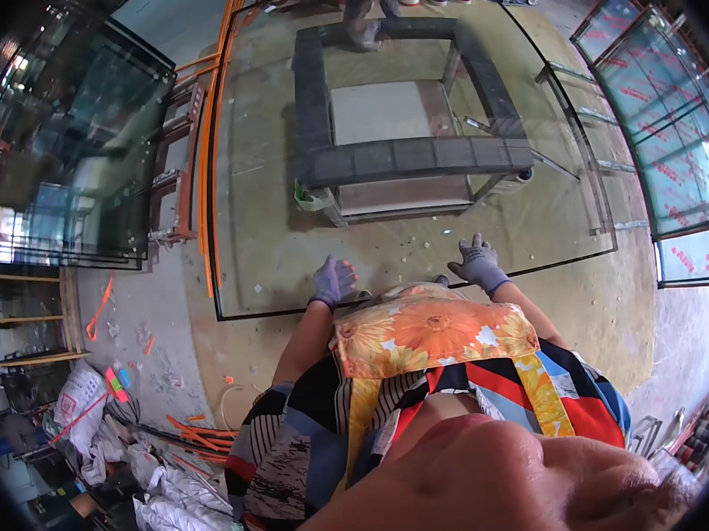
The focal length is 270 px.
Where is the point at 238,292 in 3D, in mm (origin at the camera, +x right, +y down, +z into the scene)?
(-654, 153, 1437)

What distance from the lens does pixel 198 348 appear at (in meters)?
1.423

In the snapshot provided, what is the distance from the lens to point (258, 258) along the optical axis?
1.422 m

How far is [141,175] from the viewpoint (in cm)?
140.9

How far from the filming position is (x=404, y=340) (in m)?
0.243

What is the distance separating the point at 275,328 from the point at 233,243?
530 mm

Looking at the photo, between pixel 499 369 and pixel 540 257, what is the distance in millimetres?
1337

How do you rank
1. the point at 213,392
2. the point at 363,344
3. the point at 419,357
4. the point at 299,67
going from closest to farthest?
the point at 419,357 < the point at 363,344 < the point at 299,67 < the point at 213,392

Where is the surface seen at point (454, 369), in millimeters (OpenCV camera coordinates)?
(84, 88, 208)

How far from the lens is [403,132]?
1121 mm

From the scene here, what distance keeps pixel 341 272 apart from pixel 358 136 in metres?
0.798

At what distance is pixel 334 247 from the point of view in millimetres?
1391

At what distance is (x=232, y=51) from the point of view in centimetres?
149.5

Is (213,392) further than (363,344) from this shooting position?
Yes

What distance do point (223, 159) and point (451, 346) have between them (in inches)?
67.19

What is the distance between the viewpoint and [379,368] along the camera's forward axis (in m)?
0.224

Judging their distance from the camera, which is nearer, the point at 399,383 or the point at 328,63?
the point at 399,383

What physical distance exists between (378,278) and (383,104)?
2.801 feet

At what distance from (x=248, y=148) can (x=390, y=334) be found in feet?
5.185

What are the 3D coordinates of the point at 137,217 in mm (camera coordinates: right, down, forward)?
(-1540, -333, 1460)

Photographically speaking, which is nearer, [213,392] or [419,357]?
[419,357]

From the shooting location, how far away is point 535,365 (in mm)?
188

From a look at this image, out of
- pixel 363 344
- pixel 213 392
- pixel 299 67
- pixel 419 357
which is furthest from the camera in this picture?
pixel 213 392
